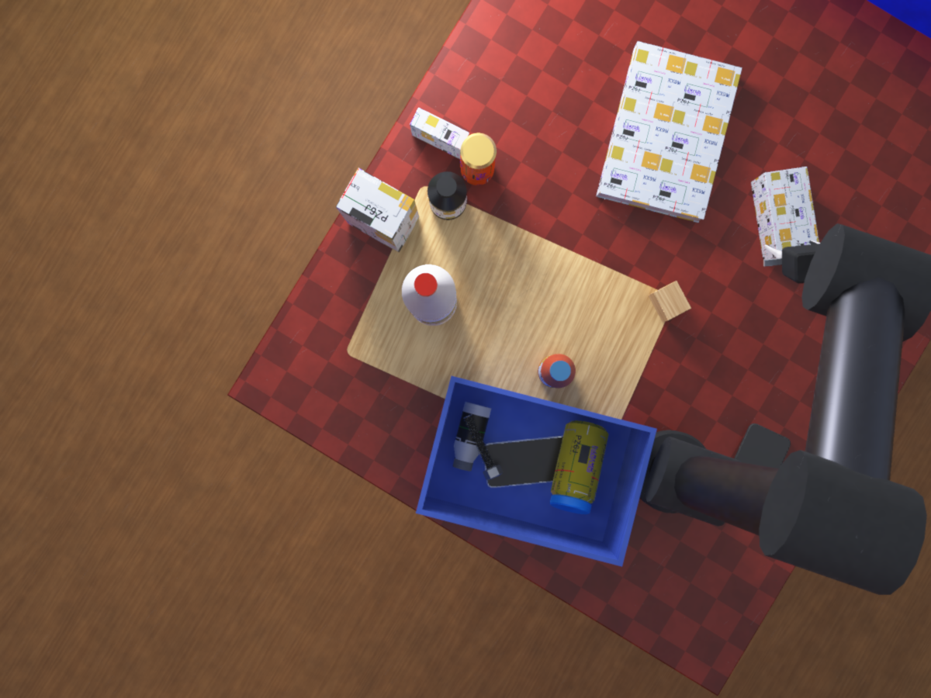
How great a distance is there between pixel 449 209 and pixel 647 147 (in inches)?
12.99

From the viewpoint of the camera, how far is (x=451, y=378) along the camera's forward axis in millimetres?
1452

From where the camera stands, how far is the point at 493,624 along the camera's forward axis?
2434 millimetres

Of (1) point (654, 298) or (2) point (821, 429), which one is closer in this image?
(2) point (821, 429)

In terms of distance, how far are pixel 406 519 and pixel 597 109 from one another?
3.871 feet

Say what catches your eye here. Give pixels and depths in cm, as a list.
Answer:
- can (478, 158): 149.9 cm
- bottle (447, 195): 150.1 cm

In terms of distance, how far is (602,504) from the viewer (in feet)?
5.291

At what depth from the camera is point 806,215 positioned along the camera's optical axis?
1.555 meters

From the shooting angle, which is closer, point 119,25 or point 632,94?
point 632,94

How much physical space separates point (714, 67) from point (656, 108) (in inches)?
4.40

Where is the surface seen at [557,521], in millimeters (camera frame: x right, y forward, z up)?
(144, 1612, -271)

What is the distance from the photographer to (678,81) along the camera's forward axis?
1602 millimetres

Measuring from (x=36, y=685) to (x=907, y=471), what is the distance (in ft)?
6.986

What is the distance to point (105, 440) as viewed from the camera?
2448mm

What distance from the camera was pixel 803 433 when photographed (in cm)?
162.0

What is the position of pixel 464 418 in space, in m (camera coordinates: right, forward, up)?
(-0.002, 1.562, -0.106)

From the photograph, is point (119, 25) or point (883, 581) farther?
point (119, 25)

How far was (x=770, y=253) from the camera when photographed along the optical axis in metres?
1.588
